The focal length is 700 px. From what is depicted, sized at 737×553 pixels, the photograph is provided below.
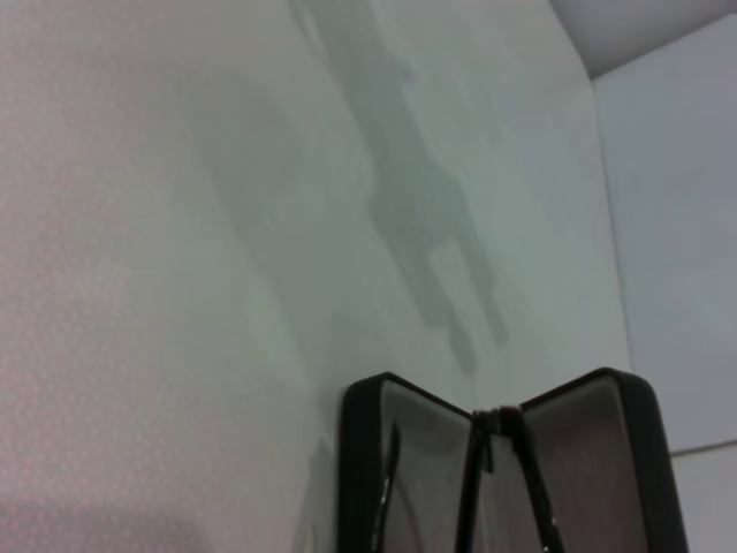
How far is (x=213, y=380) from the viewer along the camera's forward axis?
0.184m

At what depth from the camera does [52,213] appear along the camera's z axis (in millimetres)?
160

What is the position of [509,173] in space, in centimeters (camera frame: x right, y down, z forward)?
(8.1, -6.4, 42.6)

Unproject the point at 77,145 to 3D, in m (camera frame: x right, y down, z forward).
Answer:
(-0.073, -0.033, 0.172)

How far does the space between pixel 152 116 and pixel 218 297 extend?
0.054 meters

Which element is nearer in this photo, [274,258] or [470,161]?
[274,258]

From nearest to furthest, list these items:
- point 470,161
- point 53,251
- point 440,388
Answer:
point 53,251 < point 440,388 < point 470,161

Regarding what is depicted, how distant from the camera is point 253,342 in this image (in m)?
0.200

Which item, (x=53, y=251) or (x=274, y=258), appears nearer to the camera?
(x=53, y=251)

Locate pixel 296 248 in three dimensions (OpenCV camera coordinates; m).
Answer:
(-0.026, -0.010, 0.230)

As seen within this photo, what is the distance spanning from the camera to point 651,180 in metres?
0.553

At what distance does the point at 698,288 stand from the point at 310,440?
36.8 cm

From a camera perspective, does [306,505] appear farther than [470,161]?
No

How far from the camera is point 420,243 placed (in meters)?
0.303

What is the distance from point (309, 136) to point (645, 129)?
1.360 ft

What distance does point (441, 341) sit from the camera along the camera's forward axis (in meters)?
0.292

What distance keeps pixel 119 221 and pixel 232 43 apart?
0.091 meters

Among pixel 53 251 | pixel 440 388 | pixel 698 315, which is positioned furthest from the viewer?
pixel 698 315

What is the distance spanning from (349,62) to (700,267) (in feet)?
1.033

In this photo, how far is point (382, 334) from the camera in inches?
10.11

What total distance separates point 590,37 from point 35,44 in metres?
0.596

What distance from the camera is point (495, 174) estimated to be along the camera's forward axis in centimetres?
40.5

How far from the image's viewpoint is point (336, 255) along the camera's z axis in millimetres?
249
